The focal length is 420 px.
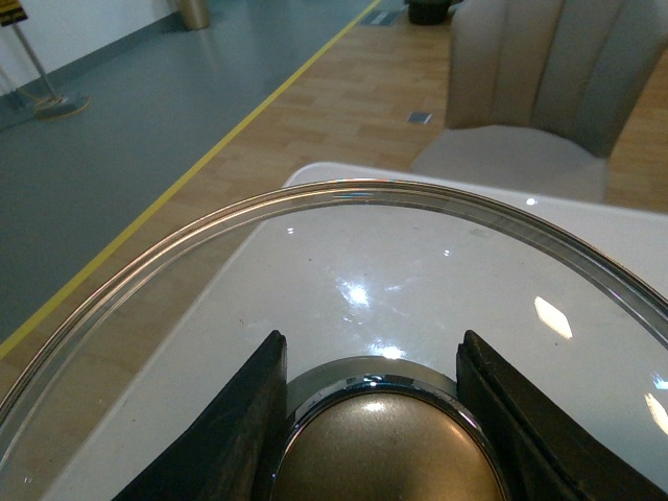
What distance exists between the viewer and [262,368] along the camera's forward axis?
8.0cm

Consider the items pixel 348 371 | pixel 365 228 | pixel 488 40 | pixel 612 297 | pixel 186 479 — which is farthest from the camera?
pixel 488 40

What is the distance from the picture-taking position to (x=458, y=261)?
18.0cm

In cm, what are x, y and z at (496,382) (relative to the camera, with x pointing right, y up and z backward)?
(3.1, -2.3, -7.8)

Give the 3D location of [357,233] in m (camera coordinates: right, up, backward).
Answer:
(0.011, 0.011, -0.186)

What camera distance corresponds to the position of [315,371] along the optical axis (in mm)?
85

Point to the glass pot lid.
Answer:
[343,198]

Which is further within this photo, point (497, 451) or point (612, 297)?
point (612, 297)

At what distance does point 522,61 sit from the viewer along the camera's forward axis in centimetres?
111.9

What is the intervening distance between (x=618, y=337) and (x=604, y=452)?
0.350 ft

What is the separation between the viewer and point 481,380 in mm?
81

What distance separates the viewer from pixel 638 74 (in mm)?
929

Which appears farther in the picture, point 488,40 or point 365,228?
point 488,40

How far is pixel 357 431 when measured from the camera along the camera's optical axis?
2.92 inches

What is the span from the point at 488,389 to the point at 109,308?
12.9cm

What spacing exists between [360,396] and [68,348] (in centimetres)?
11.2

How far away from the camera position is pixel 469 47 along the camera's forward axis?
3.578ft

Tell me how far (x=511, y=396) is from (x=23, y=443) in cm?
14.2
